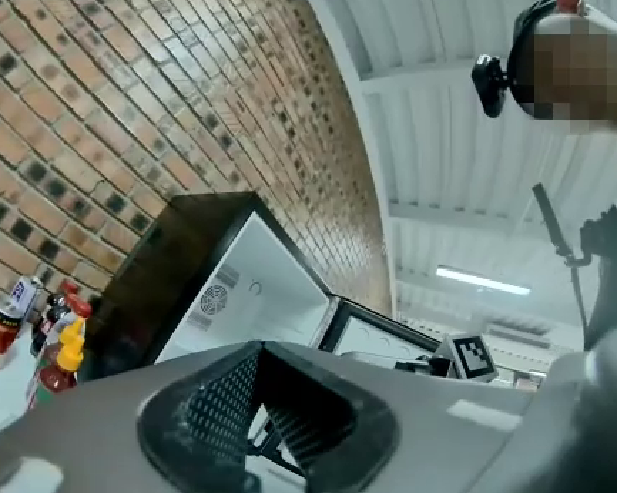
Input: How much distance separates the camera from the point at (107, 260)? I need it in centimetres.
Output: About 38.0cm from the camera.
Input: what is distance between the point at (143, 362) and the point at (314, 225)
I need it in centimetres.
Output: roughly 101.0cm
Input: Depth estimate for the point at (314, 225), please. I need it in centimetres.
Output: That's 115.0cm.
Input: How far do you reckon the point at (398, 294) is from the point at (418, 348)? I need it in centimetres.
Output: Roughly 398.3cm.
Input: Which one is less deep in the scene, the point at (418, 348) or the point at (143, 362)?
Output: That's the point at (143, 362).
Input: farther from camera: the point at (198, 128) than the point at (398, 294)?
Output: nope
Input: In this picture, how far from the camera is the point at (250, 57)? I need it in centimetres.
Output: That's 59.9cm.
